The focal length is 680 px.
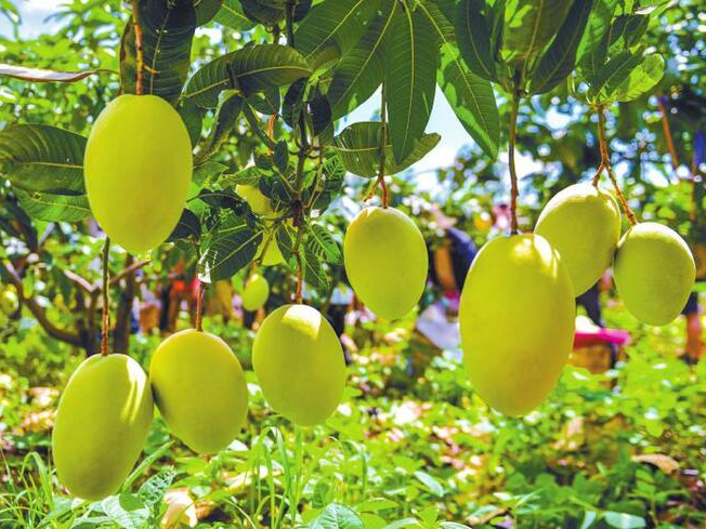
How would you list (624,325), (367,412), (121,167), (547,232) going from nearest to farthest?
1. (121,167)
2. (547,232)
3. (367,412)
4. (624,325)

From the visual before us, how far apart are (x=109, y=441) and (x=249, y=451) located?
1.08 metres

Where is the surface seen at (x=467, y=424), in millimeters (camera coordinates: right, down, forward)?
(341, 478, 2009)

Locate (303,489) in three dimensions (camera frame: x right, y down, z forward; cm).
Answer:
(-10, 44, 133)

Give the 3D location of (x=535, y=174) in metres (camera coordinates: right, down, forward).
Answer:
(0.62, -0.31, 2.29)

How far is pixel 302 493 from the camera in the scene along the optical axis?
130cm

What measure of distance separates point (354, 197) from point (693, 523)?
5.00ft

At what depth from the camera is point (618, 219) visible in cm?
52

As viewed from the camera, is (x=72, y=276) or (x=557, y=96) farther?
(x=72, y=276)

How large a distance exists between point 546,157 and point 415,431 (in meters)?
0.93

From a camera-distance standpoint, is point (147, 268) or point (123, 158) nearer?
point (123, 158)

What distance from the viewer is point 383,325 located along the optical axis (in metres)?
3.35

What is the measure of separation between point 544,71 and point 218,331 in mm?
3035

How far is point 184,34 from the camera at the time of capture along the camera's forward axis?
39 cm

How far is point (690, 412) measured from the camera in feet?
7.32

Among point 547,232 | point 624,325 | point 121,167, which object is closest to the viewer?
point 121,167

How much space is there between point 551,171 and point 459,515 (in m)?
1.19

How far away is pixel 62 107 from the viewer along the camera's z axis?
5.48ft

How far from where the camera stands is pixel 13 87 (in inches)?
64.6

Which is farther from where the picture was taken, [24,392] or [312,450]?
[24,392]

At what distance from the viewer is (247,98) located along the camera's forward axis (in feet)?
1.60

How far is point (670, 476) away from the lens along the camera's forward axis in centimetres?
176

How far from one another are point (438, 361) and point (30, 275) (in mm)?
1323
